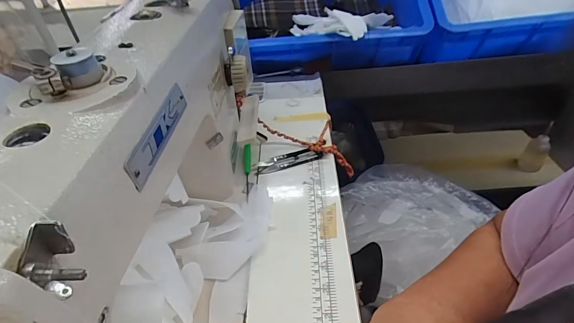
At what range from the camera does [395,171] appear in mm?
834

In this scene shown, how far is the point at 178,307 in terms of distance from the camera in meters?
0.30

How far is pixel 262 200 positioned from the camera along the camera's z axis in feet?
1.44

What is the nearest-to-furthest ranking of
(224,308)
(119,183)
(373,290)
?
(119,183) → (224,308) → (373,290)

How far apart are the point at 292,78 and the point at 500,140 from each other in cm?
88.0

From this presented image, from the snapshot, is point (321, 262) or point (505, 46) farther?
point (505, 46)

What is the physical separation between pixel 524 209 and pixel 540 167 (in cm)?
92.2

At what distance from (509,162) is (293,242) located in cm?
103.9

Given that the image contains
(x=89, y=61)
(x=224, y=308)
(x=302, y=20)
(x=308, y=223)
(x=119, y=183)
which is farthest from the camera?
(x=302, y=20)

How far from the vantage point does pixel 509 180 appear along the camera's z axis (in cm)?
108.0

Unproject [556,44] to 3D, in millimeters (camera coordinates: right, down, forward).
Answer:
(513, -222, 658)

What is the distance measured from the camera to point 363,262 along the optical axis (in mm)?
654

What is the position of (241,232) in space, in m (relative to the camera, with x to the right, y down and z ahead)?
(-0.051, 0.078, 0.384)

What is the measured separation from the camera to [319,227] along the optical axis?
40.2 cm

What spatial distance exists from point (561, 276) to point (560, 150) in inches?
47.90

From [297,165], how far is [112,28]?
29.9cm

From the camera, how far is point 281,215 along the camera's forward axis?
419mm

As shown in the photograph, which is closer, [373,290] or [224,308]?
[224,308]

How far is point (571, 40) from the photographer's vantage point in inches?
25.59

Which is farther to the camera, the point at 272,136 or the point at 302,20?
the point at 302,20

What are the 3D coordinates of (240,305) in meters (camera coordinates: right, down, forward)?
(-0.045, 0.139, 0.335)

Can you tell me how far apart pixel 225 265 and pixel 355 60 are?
19.03 inches

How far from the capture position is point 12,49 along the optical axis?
527mm
